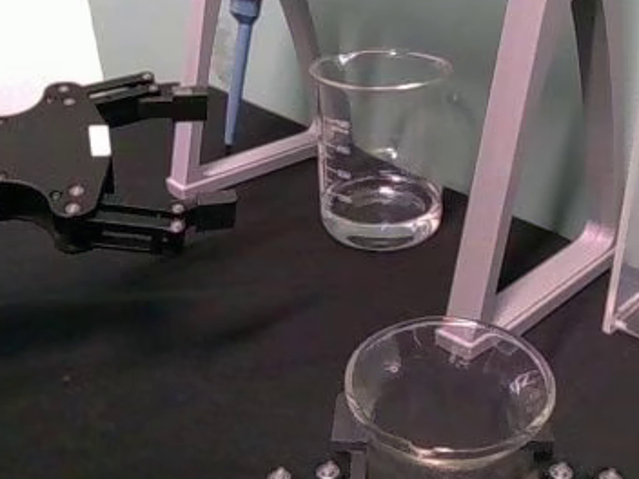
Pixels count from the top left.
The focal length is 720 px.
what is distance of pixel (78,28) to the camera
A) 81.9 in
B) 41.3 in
B
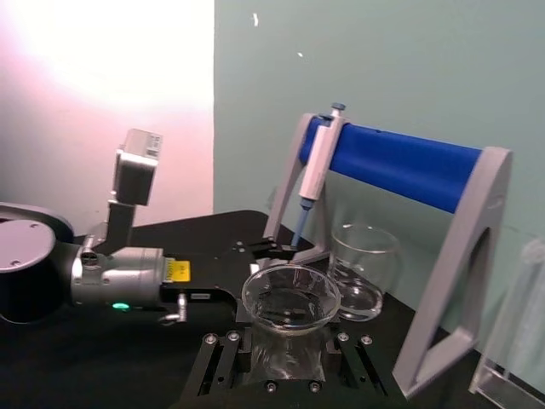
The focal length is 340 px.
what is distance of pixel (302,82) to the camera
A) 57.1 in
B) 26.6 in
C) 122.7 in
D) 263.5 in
B
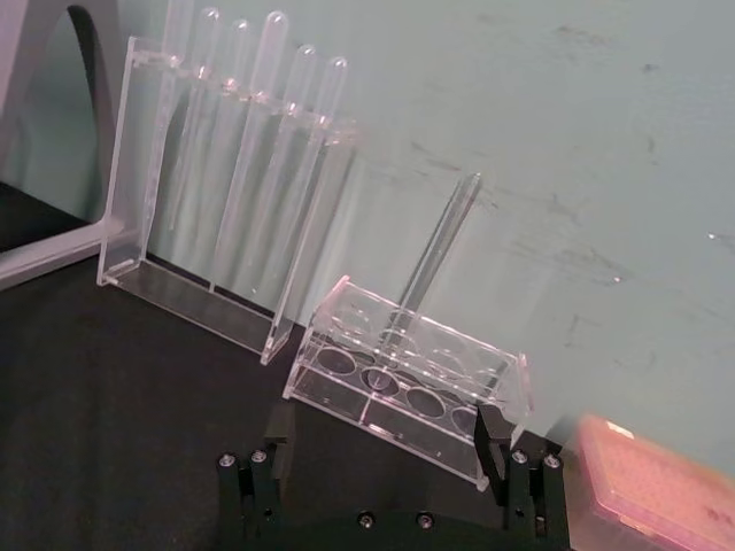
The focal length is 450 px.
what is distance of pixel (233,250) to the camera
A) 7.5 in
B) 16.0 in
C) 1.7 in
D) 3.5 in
B
